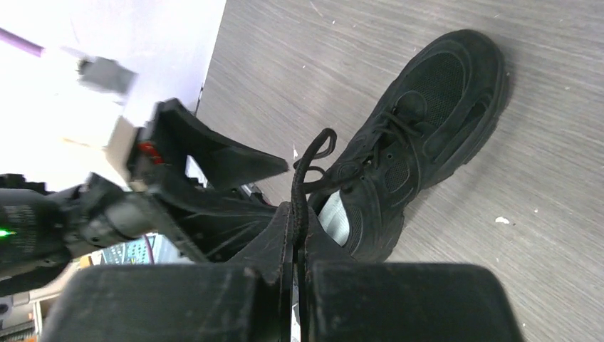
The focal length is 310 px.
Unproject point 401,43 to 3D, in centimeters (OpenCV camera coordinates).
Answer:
(10.9, -14.4, 34.1)

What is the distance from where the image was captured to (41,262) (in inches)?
7.88

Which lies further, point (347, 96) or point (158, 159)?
point (347, 96)

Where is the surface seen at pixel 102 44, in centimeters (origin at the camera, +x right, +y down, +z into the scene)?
(-37.3, -23.6, 56.4)

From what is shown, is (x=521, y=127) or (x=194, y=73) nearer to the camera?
(x=521, y=127)

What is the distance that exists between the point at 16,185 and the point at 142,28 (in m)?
0.45

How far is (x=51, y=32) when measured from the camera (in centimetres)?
51.3

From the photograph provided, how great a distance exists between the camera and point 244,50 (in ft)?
1.81

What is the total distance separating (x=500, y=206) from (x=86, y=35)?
684 millimetres

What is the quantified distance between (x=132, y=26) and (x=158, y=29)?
47 millimetres

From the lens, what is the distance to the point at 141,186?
19.4 centimetres

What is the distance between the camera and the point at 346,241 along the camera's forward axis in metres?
0.30

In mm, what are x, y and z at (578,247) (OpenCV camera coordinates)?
(219, 60, 243)

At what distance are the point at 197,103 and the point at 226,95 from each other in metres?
0.14

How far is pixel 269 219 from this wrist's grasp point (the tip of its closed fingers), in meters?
0.09

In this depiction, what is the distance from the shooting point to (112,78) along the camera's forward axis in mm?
177

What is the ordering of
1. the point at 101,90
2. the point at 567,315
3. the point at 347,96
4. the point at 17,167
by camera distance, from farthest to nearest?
the point at 17,167 → the point at 347,96 → the point at 567,315 → the point at 101,90

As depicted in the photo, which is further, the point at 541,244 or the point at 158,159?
the point at 541,244

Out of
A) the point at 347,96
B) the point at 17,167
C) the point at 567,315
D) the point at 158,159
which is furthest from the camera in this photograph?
the point at 17,167

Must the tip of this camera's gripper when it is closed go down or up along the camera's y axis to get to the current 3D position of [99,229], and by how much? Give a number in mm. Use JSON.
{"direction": "down", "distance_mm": 25}

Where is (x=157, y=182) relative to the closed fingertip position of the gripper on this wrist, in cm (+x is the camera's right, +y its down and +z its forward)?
(-8.5, -1.1, 3.4)

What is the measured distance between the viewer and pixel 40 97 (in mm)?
555

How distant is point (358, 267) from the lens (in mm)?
34

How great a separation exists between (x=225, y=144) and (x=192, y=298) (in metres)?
0.25

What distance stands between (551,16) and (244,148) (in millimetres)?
279

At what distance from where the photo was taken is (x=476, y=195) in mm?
294

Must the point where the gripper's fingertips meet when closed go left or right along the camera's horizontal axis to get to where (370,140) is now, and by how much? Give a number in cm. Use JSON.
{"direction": "right", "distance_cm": 6.4}
